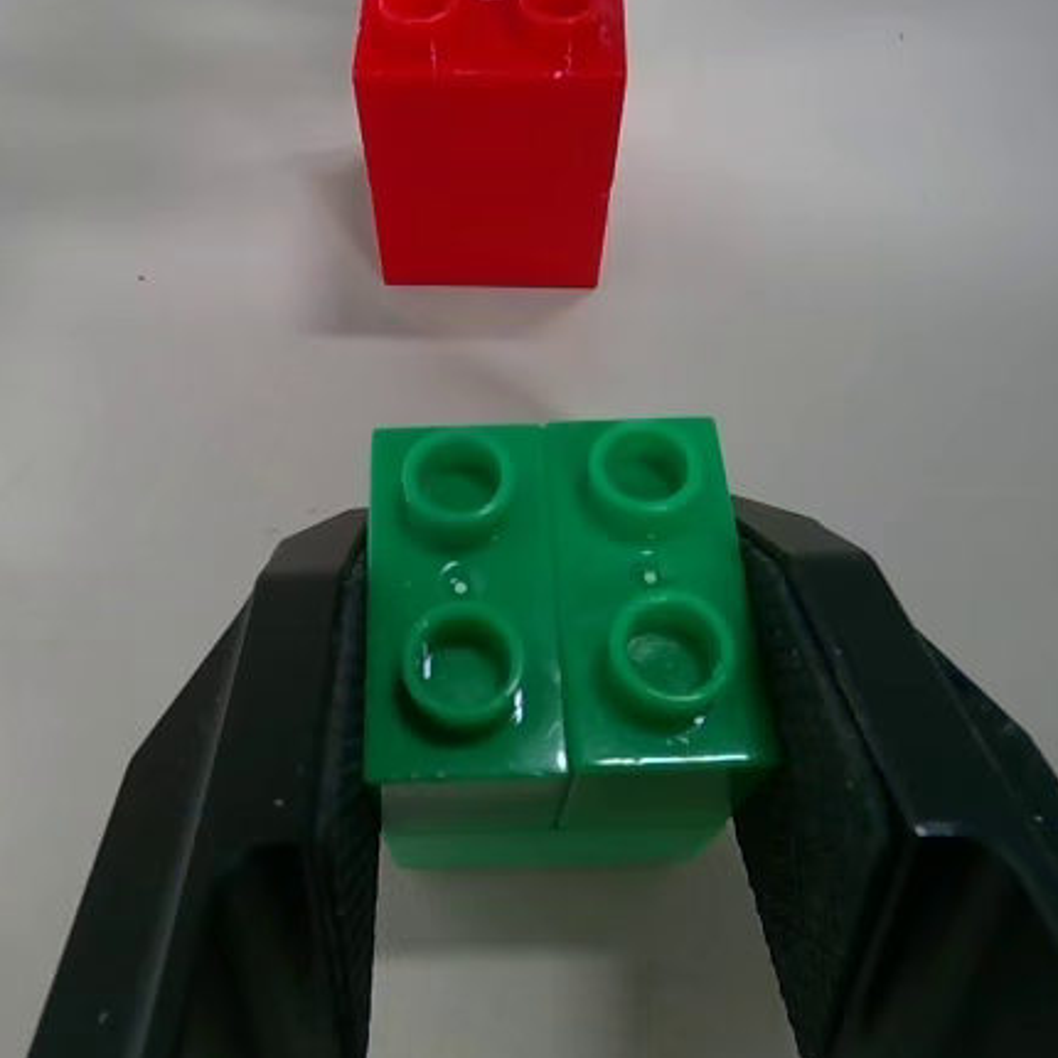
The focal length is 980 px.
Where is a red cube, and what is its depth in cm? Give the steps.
Position in the image: (490, 38)
Opposite edges: (355, 89), (623, 89)
Apparent span = 623 - 355 = 268 px
Real span ~ 3.1 cm
Distance from the camera = focal length * real span / apparent span = 980 * 3.1 / 268 = 11.3 cm
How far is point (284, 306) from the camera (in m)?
0.139
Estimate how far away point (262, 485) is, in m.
0.125
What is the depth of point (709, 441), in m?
0.086
